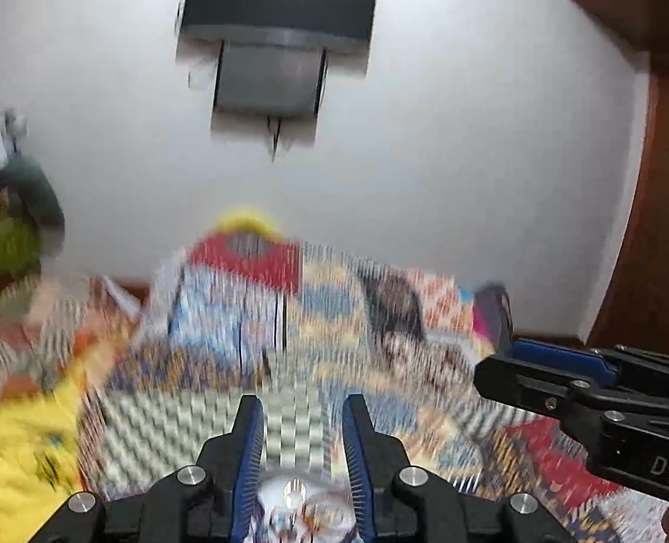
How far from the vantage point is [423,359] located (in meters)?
0.70

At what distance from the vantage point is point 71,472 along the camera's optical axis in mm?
310

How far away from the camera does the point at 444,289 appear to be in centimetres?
89.4

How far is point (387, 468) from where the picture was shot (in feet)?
0.27

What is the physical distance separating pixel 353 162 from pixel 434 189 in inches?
14.75

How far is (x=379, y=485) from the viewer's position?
75 mm

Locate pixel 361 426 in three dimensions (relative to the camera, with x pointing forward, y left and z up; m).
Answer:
(0.099, -0.008, -0.044)

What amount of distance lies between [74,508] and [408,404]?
417mm

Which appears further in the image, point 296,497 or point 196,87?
point 196,87

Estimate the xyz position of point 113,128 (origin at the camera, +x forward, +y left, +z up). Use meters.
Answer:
(1.227, 0.877, 0.614)

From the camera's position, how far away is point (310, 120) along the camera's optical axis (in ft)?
4.47

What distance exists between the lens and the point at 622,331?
5.239ft

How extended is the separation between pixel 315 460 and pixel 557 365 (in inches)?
10.34

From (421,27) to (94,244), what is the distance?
5.539 ft

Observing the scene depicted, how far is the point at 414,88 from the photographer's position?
1.37 m

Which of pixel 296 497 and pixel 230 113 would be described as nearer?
pixel 296 497

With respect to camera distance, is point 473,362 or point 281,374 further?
point 473,362

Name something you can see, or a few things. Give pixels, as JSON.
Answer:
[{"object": "yellow towel", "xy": [5, 467]}, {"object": "gold ring", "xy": [293, 490]}]
